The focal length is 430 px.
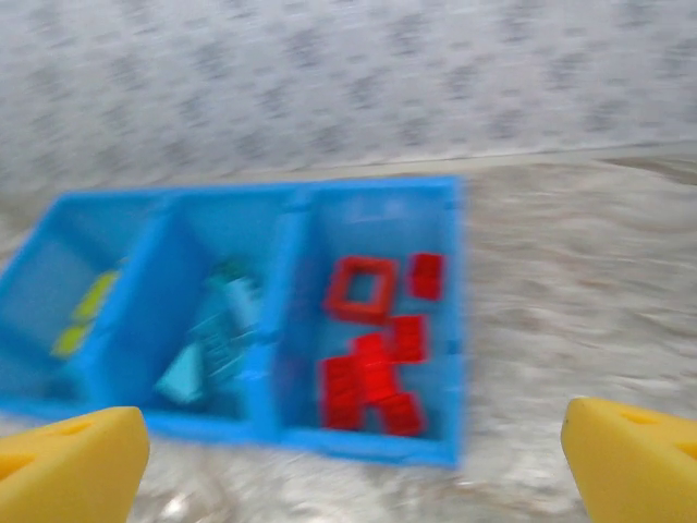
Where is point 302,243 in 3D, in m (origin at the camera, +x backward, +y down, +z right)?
(-0.393, -0.017, -0.044)

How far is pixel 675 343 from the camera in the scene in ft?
1.245

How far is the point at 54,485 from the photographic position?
0.218 feet

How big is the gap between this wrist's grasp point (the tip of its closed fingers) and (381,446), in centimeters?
25.0

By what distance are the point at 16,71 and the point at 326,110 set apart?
40.2cm

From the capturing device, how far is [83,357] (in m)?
0.351

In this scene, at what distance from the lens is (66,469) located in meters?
0.069

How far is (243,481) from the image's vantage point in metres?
0.378

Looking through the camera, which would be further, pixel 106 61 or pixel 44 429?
pixel 106 61

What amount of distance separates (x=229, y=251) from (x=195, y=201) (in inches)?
3.07

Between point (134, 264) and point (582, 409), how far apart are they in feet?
1.342

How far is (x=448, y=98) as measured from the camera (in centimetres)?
51.7

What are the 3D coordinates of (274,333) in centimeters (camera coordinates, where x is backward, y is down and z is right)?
(-33.5, 5.7, -5.9)

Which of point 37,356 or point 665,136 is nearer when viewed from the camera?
point 37,356

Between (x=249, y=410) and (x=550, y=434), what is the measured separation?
24.9cm

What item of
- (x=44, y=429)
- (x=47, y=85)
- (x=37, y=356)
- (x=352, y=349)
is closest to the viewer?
(x=44, y=429)

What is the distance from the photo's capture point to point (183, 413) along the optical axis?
42.0cm

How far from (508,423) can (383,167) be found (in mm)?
371

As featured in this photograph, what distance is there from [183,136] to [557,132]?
19.94 inches

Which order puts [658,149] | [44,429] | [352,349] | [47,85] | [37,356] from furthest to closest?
[47,85] > [658,149] > [37,356] > [352,349] > [44,429]

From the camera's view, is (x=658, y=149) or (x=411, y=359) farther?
(x=658, y=149)

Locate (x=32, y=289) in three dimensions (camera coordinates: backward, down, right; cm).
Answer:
(-45.5, 2.9, -34.4)

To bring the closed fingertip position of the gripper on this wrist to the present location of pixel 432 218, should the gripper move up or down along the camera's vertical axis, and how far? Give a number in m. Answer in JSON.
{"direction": "up", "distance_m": 0.078}

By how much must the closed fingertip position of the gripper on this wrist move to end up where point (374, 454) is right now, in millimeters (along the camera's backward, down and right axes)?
(-230, 112, 17)

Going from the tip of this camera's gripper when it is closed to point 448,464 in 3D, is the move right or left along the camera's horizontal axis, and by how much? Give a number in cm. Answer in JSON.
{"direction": "right", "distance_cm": 7.0}

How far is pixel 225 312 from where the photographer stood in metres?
0.484

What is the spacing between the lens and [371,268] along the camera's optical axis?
45.7cm
